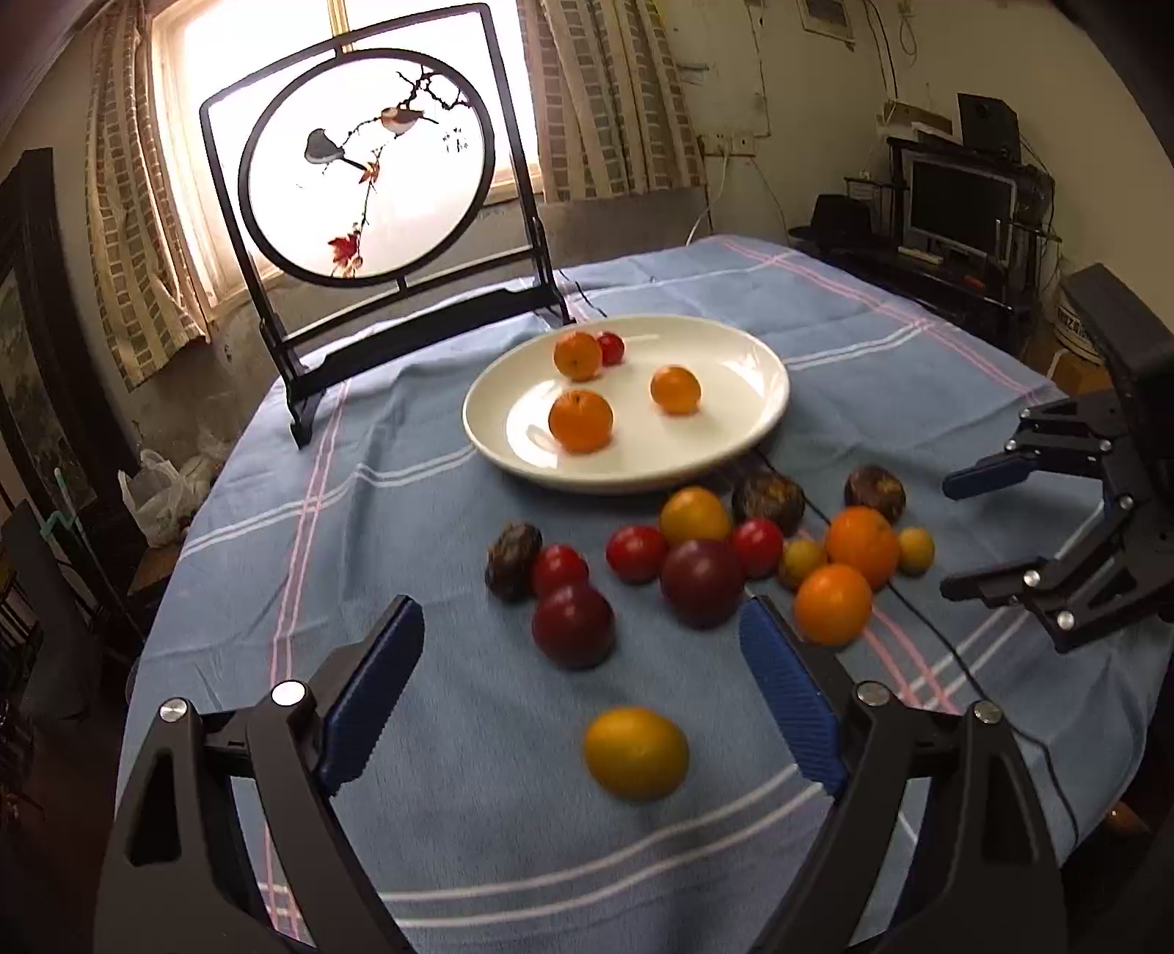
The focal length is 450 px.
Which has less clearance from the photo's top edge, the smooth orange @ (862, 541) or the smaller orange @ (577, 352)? The smaller orange.
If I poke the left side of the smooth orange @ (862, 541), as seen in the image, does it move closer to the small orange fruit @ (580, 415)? No.
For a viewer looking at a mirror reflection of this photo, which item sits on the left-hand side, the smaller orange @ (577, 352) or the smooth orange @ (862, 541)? The smooth orange.
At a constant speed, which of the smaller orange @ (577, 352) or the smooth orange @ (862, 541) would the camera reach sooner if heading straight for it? The smooth orange.
